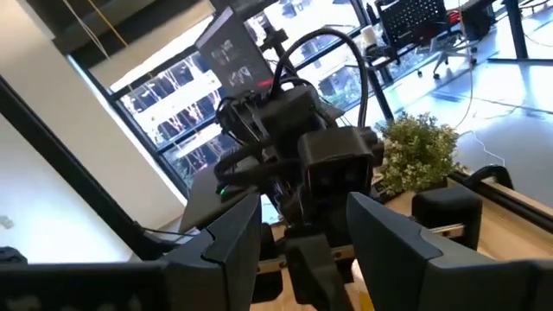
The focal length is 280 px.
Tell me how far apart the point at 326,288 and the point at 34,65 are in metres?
3.997

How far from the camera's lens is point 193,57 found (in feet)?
11.198

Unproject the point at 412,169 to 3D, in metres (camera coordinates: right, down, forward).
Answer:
(0.251, 0.027, 0.540)

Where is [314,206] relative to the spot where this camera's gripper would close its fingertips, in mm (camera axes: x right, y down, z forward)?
(13, 19, 102)

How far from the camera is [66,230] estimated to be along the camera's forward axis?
2.844 m

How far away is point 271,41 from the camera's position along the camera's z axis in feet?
3.994

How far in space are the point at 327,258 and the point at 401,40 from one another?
7.436 ft

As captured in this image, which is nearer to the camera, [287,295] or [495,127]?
[287,295]

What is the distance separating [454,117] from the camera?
2.484m

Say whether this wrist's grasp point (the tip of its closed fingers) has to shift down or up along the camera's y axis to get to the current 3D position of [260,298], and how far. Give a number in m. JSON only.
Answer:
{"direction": "down", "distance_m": 0.089}

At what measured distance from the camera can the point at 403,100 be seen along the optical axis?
3.273 meters

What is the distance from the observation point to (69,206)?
301.0 centimetres

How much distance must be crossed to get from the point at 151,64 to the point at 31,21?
1.165 m

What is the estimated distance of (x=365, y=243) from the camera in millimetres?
89

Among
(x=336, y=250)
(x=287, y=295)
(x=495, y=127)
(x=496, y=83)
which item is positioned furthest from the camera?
(x=496, y=83)

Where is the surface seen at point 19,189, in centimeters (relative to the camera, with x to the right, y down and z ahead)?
(-250.4, 32.1, 264.4)

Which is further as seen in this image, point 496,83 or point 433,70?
point 433,70

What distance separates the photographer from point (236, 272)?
6.5 cm

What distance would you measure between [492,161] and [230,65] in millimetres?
1795

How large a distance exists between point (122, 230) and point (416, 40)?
2.255 meters

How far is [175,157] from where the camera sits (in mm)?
3700

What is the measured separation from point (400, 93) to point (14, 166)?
4239mm

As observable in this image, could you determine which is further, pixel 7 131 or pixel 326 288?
pixel 7 131

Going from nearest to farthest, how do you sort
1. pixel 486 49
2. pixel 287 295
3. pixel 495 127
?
pixel 287 295
pixel 495 127
pixel 486 49

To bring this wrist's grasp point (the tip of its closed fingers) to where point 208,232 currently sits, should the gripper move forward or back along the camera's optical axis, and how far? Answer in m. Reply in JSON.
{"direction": "back", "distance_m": 0.038}

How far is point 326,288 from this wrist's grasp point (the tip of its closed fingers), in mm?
85

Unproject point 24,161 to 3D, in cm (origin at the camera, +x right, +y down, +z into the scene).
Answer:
(-260.4, 6.1, 280.3)
